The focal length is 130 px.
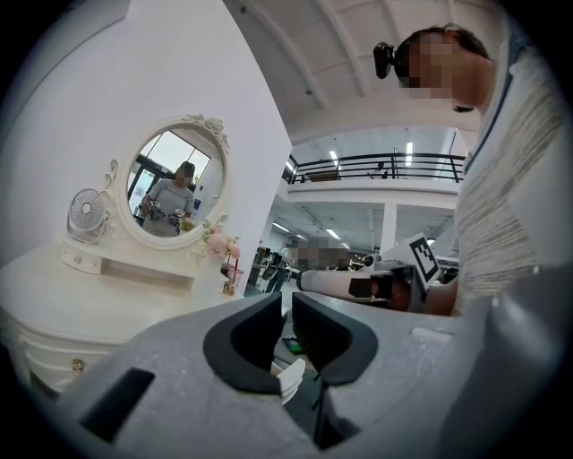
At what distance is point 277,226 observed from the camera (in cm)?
503.6

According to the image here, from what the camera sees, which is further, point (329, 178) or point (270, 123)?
point (329, 178)

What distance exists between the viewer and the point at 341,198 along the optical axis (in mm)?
2653

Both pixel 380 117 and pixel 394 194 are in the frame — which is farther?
pixel 380 117

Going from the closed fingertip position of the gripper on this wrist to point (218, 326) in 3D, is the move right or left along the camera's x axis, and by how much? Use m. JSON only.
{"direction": "left", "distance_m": 0.043}

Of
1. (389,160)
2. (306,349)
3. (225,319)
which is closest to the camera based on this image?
(225,319)

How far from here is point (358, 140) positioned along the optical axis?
139.93 inches

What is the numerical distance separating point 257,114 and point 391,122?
373.2 centimetres

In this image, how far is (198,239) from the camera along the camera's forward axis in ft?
2.029

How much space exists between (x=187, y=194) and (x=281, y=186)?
9.699 ft

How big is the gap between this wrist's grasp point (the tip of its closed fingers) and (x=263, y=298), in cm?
2.9

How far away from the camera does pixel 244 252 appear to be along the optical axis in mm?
902

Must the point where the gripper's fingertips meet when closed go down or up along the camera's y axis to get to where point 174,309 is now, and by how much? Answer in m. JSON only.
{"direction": "down", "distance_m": 0.230}

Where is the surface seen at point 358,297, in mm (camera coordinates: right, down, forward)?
(75, 74, 122)

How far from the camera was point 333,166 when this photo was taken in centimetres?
322.2

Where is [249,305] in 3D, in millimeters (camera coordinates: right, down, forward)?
(-26, 54, 84)

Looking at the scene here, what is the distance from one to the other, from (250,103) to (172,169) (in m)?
0.694

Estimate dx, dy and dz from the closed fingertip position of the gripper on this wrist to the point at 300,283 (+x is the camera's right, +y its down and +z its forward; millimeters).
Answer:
(7, 8, 28)

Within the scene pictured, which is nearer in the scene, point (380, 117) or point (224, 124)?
point (224, 124)

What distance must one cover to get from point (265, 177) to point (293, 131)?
4.669 meters

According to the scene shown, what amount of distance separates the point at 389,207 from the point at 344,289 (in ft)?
8.601

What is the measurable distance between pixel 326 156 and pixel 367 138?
1537 millimetres

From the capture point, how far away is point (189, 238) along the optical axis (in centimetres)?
58.4

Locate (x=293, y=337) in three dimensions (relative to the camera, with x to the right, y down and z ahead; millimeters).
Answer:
(51, 826, 842)

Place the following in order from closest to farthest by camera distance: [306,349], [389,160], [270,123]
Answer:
[306,349], [270,123], [389,160]

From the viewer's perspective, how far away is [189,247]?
586 mm

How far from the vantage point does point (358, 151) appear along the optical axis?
358.3 centimetres
